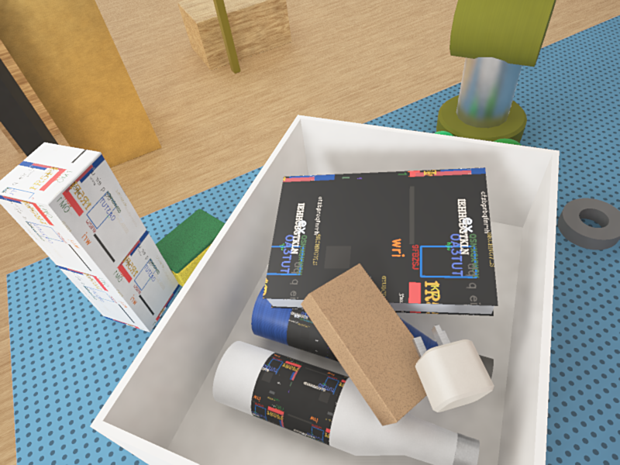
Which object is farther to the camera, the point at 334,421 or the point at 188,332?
the point at 188,332

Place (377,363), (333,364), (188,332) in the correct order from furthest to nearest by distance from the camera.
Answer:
(333,364) > (188,332) > (377,363)

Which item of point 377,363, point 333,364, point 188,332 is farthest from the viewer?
point 333,364

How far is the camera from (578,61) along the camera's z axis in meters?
0.775

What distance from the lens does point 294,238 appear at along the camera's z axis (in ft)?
1.429

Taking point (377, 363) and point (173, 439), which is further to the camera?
point (173, 439)

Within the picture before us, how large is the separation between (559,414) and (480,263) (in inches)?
6.42

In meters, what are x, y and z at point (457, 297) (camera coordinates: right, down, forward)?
(0.126, 0.055, 0.369)

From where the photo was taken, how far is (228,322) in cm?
47.5

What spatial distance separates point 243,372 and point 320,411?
0.078 meters

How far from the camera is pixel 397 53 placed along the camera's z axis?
2556mm

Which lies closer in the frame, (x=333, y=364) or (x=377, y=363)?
(x=377, y=363)

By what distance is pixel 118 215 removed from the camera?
1.365ft

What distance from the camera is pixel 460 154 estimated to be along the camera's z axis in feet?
1.623

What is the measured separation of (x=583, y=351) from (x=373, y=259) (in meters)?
0.236

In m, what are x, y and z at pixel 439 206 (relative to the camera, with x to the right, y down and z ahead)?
(0.124, -0.025, 0.415)

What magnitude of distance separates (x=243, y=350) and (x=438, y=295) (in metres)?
0.186

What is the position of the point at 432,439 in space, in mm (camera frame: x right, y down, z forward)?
(100, 168, 352)

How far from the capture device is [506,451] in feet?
1.157

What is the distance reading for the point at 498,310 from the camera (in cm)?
47.0

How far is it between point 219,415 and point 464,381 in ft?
0.806

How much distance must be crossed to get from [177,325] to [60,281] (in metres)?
0.279

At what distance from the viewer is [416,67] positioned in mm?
2426
